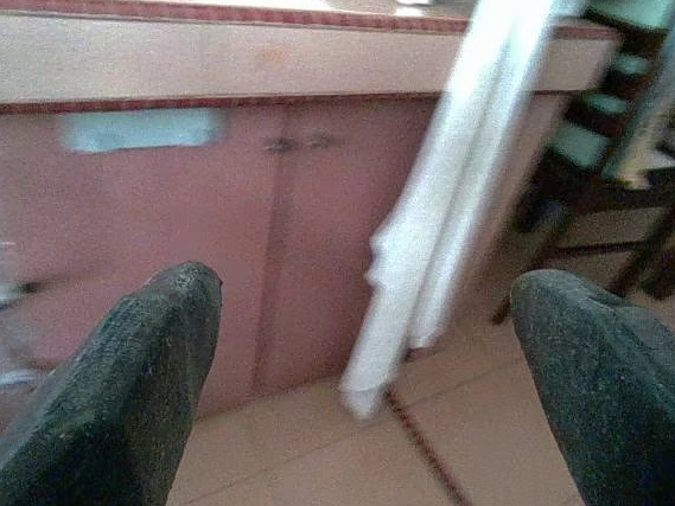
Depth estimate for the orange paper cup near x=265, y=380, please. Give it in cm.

The camera can't see the orange paper cup from here.

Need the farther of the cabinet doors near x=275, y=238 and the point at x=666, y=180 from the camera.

Measured from the camera, the farther of the cabinet doors near x=275, y=238 and the point at x=666, y=180 is the point at x=666, y=180.

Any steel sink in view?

no

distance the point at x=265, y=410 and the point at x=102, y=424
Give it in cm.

The straight-line distance between the point at x=265, y=410 and the point at x=102, y=424 is 93.7 cm.

